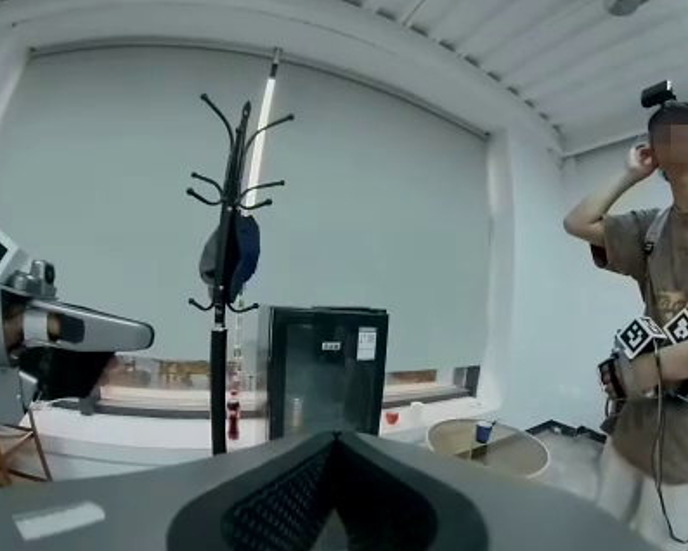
Seen from the camera, the spot at (553, 472) lies at a depth of 1.18 metres.
The difference in camera distance, the spot at (515, 288) minus the spot at (141, 414), is 0.64 metres.
Measured in 3D, the distance from the spot at (395, 288) to the spot at (236, 77) is 1.58 metres.
Measured from the camera, the farther of the spot at (236, 77) and the spot at (546, 226) is the spot at (546, 226).
The scene depth at the spot at (395, 288) is 1.54 metres.
Measured from the camera, the spot at (453, 409) is 1.58 metres away.
